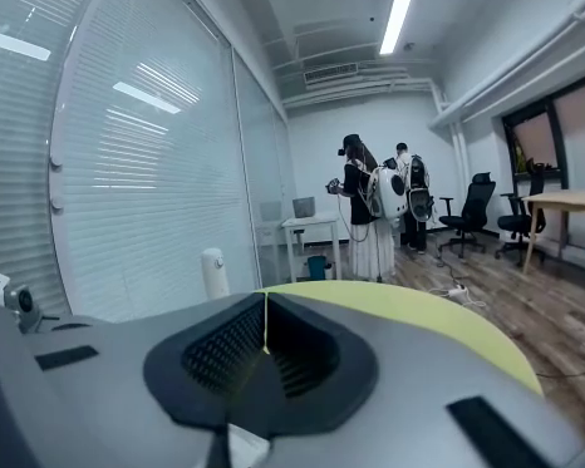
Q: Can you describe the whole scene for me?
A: This is a wide-angle view of an office-like room with white walls, exposed ceiling pipes and a wood-look floor. Two people wearing bulky backpacks stand near a small white desk with a laptop, and black office chairs are to their right. A grey and black device fills the foreground above a yellow-green round surface, with glass panels and blinds along the left.
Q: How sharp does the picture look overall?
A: Somewhat soft, with wide-angle distortion
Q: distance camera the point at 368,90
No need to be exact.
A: 9 feet
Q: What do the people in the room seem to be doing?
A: Testing wearable backpack equipment
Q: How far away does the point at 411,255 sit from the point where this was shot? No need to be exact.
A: 8 feet
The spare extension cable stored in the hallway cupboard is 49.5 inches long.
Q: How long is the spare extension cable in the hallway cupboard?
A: The spare extension cable is 49.5 inches long.
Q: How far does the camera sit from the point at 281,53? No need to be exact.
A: 7 feet
